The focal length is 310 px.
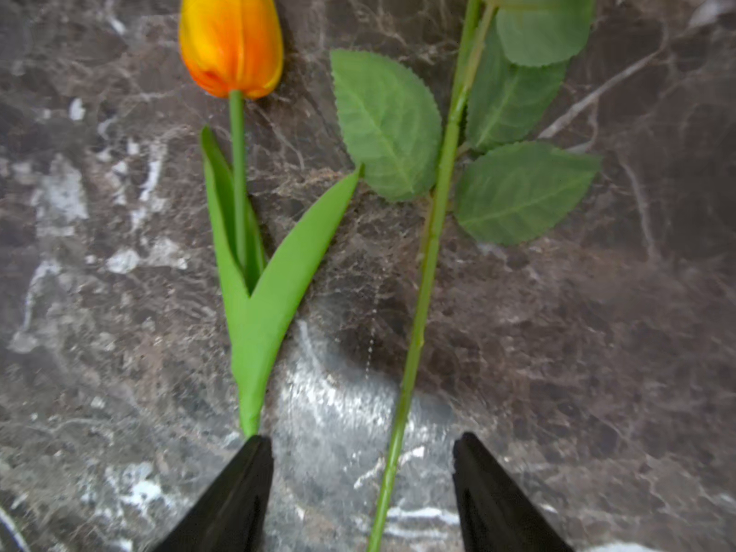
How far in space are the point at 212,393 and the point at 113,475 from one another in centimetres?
7.8

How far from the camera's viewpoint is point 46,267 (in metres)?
0.153

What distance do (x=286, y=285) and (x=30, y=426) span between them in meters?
0.180

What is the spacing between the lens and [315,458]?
0.472 feet

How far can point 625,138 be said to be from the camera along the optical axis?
0.377 feet

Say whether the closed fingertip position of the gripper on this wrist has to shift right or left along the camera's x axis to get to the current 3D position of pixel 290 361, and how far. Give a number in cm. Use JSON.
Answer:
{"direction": "left", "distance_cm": 3.3}

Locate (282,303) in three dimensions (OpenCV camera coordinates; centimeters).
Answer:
(-3.3, 1.0, 11.9)

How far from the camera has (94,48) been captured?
13.8 cm

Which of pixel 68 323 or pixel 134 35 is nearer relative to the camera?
pixel 134 35

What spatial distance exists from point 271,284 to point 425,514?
0.118 meters

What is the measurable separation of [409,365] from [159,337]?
4.79 inches

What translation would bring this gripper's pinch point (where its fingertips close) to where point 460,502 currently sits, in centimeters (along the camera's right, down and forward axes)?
(2.5, 0.1, -1.8)

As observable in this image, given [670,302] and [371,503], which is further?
[371,503]

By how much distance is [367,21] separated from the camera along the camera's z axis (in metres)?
0.122

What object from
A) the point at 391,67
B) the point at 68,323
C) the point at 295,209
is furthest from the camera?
the point at 68,323

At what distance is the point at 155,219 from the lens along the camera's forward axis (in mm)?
142

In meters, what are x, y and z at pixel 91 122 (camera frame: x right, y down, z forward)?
(-0.131, -0.068, 0.142)

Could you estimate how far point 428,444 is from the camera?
0.447 ft

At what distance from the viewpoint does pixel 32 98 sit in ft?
0.474

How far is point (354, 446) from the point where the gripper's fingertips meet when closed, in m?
0.051

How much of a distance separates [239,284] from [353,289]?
0.151 feet

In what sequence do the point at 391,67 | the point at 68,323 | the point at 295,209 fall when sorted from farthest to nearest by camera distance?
the point at 68,323, the point at 295,209, the point at 391,67

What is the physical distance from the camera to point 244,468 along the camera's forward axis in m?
0.074

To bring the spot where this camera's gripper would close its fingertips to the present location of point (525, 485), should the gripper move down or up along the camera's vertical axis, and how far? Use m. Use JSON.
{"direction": "down", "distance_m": 0.032}

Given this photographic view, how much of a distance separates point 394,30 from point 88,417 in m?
0.229

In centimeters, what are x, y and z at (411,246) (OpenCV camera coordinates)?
(1.8, -1.1, 12.8)
